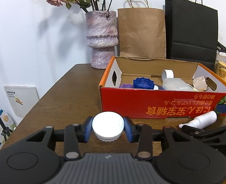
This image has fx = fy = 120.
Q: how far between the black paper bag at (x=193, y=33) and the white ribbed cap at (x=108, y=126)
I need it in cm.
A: 51.3 cm
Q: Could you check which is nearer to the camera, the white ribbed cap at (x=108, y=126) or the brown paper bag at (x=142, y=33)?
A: the white ribbed cap
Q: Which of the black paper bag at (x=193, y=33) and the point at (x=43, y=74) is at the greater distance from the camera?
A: the point at (x=43, y=74)
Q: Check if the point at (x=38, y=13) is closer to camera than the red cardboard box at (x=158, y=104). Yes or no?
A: no
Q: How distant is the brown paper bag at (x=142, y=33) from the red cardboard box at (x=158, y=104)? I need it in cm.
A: 36.4 cm
